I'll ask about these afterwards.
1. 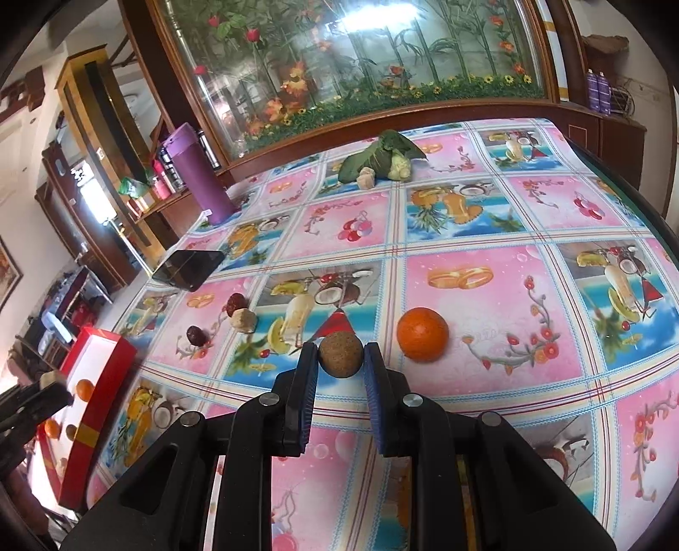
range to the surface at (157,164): 57.6 inches.
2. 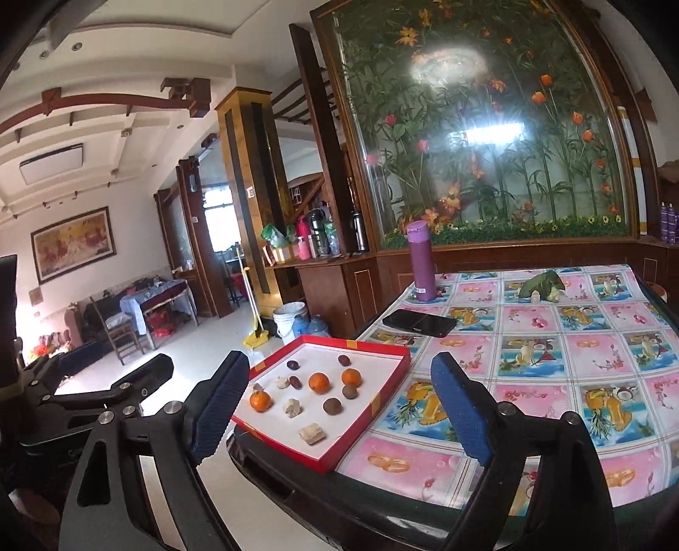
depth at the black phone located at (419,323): 22.3 inches.
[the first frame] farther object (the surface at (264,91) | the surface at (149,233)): The surface at (149,233).
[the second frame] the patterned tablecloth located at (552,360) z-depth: 12.3 inches.
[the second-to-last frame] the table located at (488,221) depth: 8.9 inches.
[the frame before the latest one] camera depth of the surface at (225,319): 10.0 inches.
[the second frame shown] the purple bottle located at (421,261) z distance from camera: 27.1 inches.
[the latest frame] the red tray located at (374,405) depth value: 12.5 inches.
